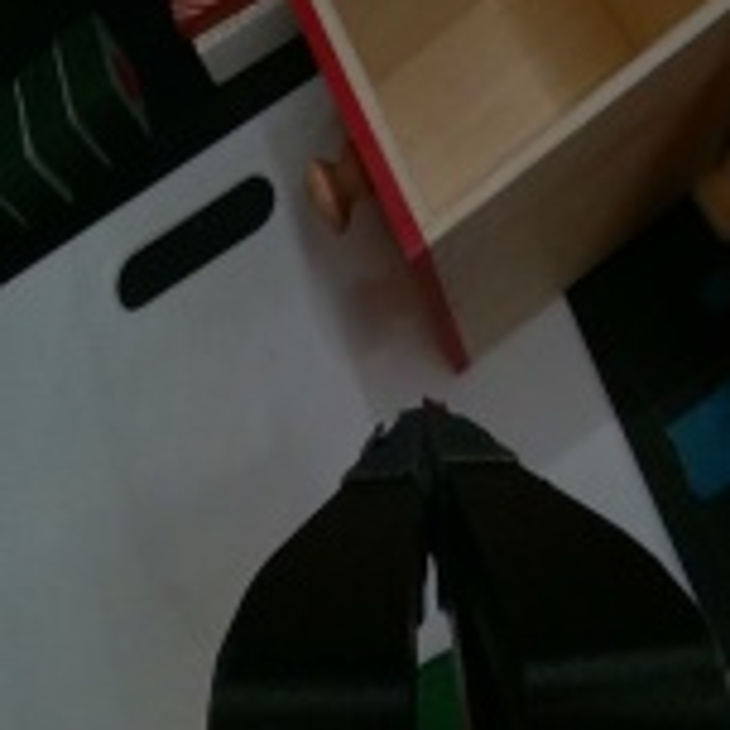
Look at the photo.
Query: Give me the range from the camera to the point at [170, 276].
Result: roughly 35 centimeters
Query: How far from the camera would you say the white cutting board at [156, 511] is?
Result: roughly 32 centimeters
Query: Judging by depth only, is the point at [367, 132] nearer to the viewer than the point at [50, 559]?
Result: yes
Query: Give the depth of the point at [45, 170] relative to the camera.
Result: roughly 35 centimeters
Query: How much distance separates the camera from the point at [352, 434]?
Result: roughly 31 centimeters
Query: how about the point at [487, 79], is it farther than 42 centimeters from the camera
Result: no
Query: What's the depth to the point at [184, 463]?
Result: roughly 32 centimeters
